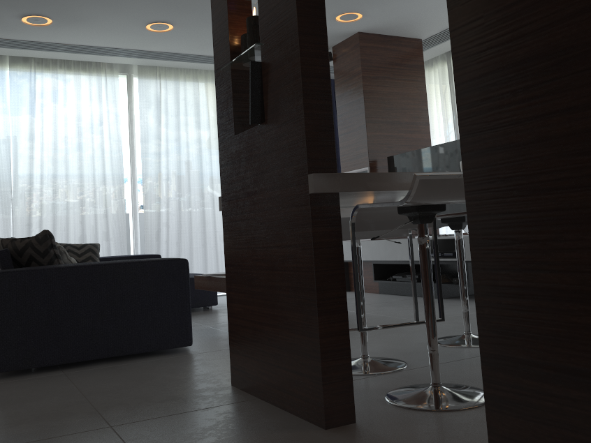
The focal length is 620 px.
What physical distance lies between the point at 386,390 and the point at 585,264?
52.8 inches

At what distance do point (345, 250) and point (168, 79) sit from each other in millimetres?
2748

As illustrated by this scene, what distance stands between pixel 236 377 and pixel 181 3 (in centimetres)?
352

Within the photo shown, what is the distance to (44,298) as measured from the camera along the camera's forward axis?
9.84ft

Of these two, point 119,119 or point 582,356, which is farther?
point 119,119

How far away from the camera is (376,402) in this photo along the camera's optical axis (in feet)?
7.00

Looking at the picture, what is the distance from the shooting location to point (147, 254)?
5968 millimetres

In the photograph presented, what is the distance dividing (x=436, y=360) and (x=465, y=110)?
1.12 meters

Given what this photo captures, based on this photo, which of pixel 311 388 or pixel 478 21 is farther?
pixel 311 388

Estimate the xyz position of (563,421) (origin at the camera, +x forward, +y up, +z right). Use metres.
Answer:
(1.14, -0.35, 0.47)

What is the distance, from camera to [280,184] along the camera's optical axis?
2.06m

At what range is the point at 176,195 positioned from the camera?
674cm

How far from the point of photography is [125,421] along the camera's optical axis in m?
2.09

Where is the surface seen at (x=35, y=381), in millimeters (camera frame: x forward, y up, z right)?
(2813, -720, -1172)

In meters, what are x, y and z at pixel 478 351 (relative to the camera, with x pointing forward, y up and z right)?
(2.89, -0.59, 0.83)

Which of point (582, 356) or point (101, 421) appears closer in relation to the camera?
point (582, 356)

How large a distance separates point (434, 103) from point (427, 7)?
199cm

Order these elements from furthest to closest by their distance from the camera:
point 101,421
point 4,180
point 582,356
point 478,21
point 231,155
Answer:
1. point 4,180
2. point 231,155
3. point 101,421
4. point 478,21
5. point 582,356

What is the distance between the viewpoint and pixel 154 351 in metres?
3.43

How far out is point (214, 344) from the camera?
11.6 feet

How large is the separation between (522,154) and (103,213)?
19.0ft

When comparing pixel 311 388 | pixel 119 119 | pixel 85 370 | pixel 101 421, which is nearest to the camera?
pixel 311 388

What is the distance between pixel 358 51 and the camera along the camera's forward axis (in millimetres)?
5985
